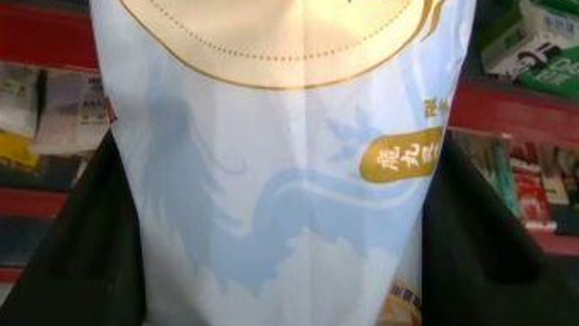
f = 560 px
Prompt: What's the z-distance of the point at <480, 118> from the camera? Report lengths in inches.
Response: 18.7 in.

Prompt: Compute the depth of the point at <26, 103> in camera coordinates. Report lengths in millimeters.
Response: 661 mm.

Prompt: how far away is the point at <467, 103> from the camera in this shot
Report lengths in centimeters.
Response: 45.8 cm.

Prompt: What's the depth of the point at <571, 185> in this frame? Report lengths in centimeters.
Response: 106.6 cm.

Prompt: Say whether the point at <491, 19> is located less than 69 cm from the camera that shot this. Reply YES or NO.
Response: YES.

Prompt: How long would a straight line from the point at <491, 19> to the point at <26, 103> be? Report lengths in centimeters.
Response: 52.8 cm.

